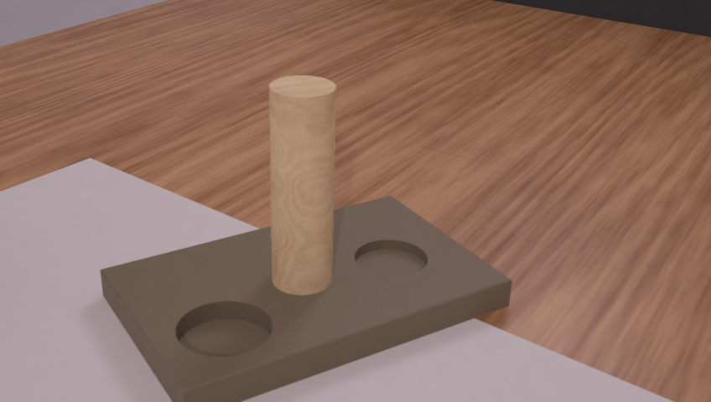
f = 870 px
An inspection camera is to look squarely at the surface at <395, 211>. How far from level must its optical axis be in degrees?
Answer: 90 degrees
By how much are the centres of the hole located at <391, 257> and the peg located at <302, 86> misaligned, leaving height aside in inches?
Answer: 1.4 in
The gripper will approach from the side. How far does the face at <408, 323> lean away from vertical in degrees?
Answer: 0 degrees
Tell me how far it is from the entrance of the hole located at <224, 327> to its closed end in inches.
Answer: 0.3 in
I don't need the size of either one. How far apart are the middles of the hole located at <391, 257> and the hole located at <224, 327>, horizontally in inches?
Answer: 2.8 in
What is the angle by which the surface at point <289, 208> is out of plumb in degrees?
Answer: 0 degrees
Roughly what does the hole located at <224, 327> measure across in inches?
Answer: 1.2 in
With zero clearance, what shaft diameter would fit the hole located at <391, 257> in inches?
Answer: 1.0 in
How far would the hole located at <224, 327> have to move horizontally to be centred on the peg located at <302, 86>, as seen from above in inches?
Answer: 1.5 in
